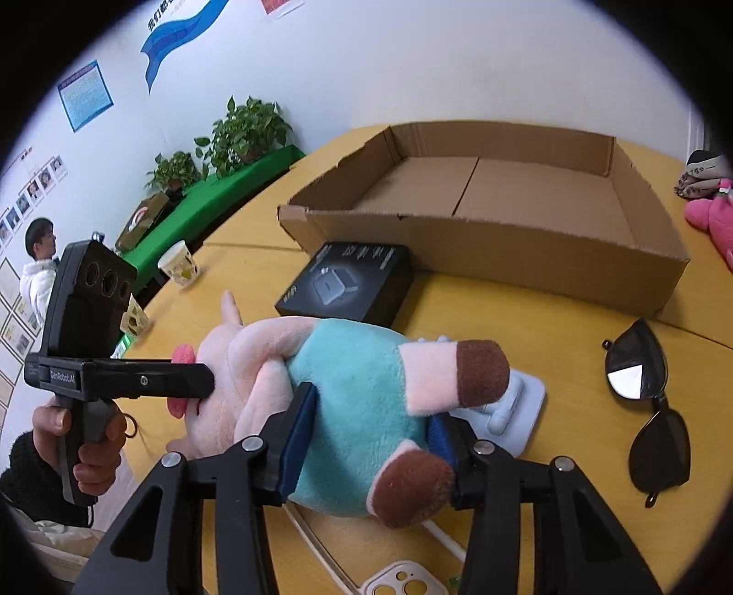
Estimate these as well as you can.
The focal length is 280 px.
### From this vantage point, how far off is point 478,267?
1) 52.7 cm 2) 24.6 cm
2)

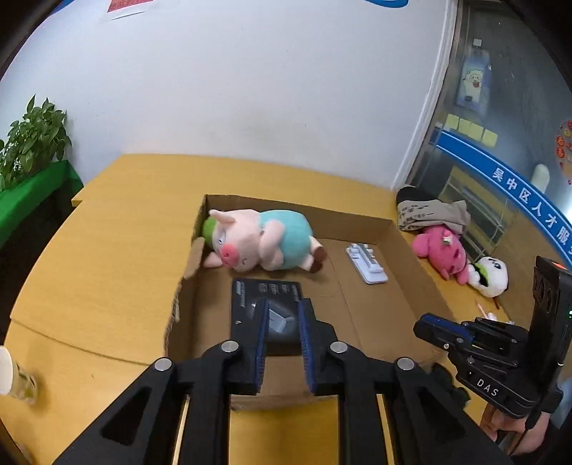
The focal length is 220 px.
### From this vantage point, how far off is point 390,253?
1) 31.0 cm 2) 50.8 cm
2)

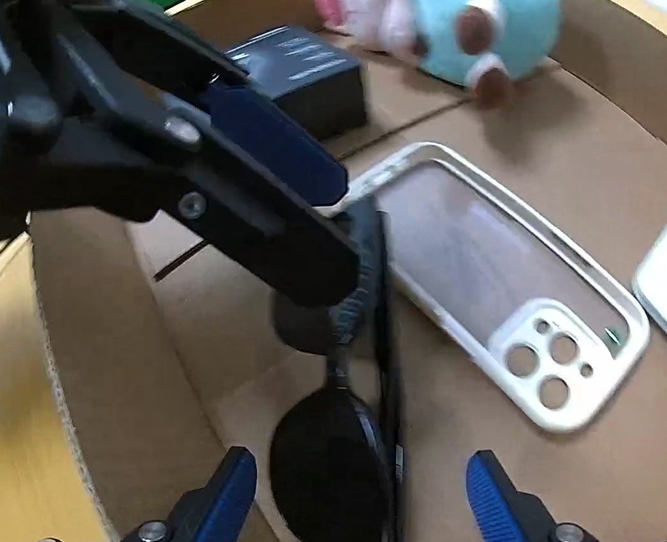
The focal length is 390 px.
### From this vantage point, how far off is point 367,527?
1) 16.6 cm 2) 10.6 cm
2)

